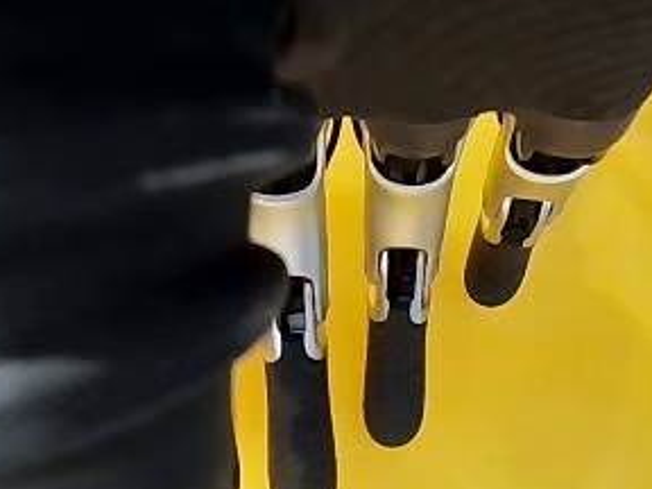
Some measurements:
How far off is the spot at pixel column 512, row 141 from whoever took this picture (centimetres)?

about 11.6 centimetres

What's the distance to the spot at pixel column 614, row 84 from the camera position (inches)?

about 3.2 inches

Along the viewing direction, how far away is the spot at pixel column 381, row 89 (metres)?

about 0.078 metres

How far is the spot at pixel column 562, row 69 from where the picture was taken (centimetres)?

about 7.8 centimetres

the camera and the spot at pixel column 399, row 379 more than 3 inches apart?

yes

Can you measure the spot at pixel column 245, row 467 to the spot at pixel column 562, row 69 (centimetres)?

about 11.8 centimetres

